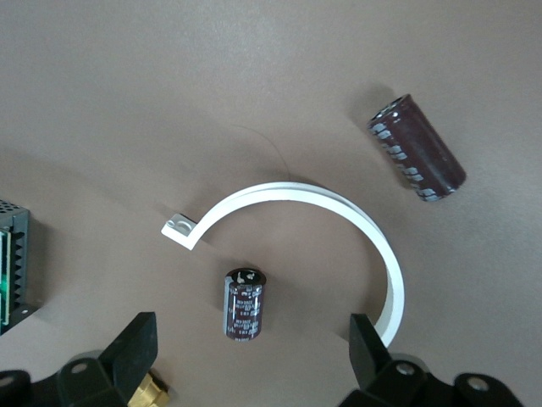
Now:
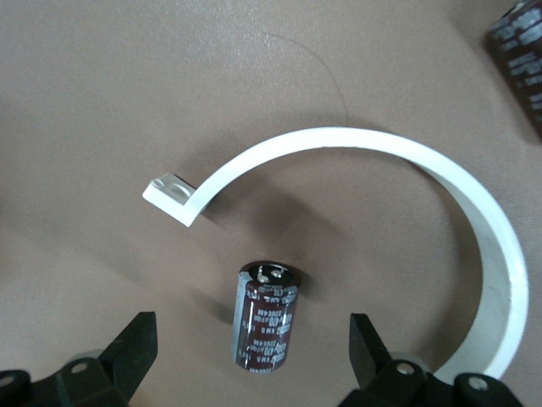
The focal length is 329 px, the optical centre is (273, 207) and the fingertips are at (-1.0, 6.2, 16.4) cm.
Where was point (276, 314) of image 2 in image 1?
[249, 303]
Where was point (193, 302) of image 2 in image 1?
[196, 296]
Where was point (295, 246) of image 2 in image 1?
[262, 257]
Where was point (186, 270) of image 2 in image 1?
[191, 275]
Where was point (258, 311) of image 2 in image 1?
[237, 301]
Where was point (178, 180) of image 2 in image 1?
[183, 218]
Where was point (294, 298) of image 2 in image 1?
[261, 291]
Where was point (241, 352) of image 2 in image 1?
[229, 328]
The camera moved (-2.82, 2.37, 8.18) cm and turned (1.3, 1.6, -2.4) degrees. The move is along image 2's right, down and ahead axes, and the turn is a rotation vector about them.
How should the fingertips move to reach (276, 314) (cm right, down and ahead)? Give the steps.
In image 1: (249, 303)
Lens distortion: small
With the camera's turn undone = (249, 303) rotated by (-1.3, -1.6, 2.4) degrees = (235, 310)
Shift in x = 235 - 276 = -41 px
Pixels from centre = 235 - 273 = -38 px
Depth = (focal length * move right - pixels from centre * move ahead) / shift = (329 * (-2.82) - (-38) * 8.18) / (-41) = (-927.78 - (-310.84)) / (-41) = -616.94 / (-41) = 15.0 cm
Right of the camera = (x - centre x) * depth / focal length = (276 - 273) * 15.0 / 329 = 0.1 cm
Down from the camera = (y - centre y) * depth / focal length = (314 - 207) * 15.0 / 329 = 4.9 cm
From the fingertips = (right, down, depth) - fingertips = (0.1, 4.9, 15.0) - (-1.0, 6.2, 16.4) = (1.1, -1.3, -1.4) cm
Would the fingertips close on that exact spot? maybe
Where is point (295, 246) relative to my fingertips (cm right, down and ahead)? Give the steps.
In image 1: (262, 257)
Lens distortion: small
With the camera's turn undone = (262, 257) rotated by (-1.3, -1.6, 2.4) degrees = (250, 264)
Shift in x = 250 - 295 = -45 px
Pixels from centre = 250 - 273 = -23 px
Depth = (focal length * move right - pixels from centre * move ahead) / shift = (329 * (-2.82) - (-23) * 8.18) / (-45) = (-927.78 - (-188.14)) / (-45) = -739.64 / (-45) = 16.4 cm
Right of the camera = (x - centre x) * depth / focal length = (295 - 273) * 16.4 / 329 = 1.1 cm
Down from the camera = (y - centre y) * depth / focal length = (246 - 207) * 16.4 / 329 = 1.9 cm
From the fingertips = (right, down, depth) - fingertips = (1.1, 1.9, 16.4) - (-1.0, 6.2, 16.4) = (2.1, -4.3, 0.0) cm
Would the fingertips close on that exact spot? no
